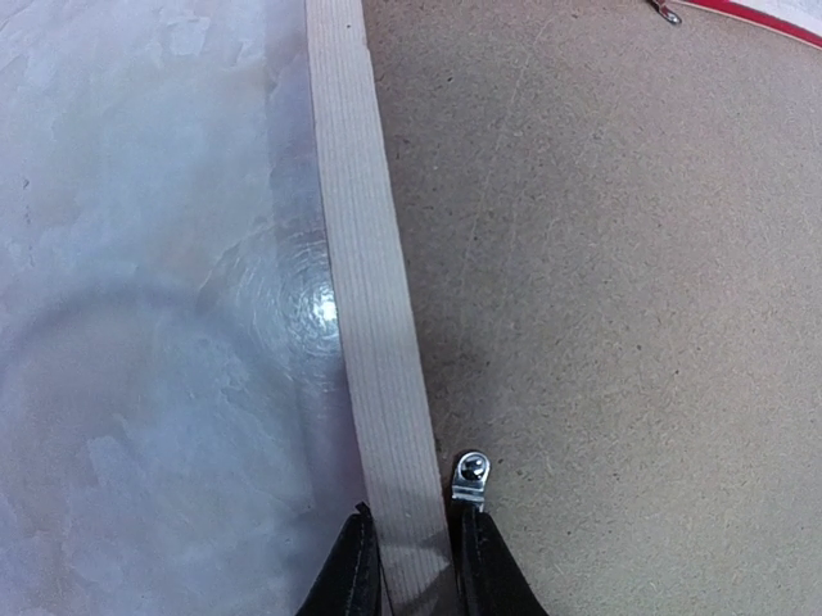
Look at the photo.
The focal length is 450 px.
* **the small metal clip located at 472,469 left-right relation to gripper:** right
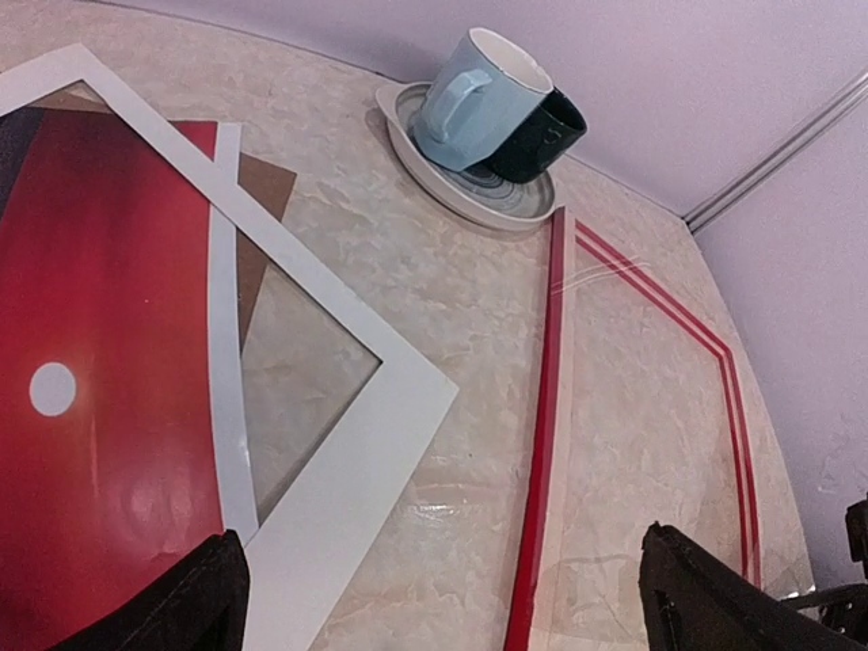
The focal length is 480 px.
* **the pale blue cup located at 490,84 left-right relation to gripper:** right
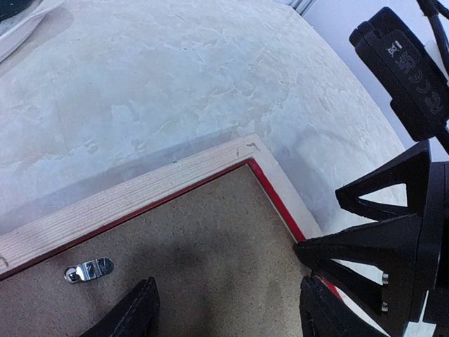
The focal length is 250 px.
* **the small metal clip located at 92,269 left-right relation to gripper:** left
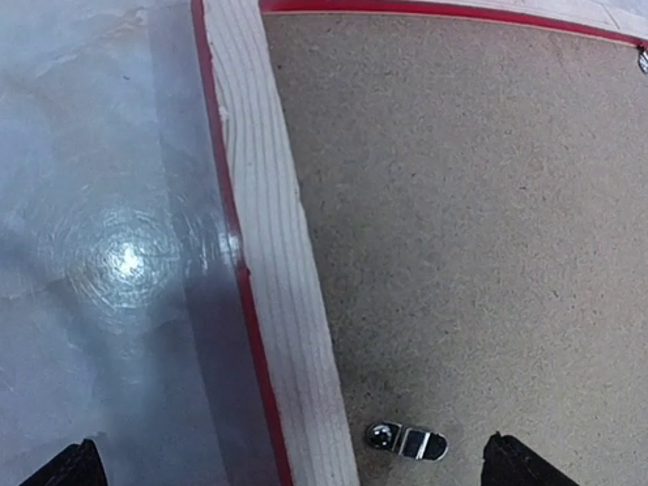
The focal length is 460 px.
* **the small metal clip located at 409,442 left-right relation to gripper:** right
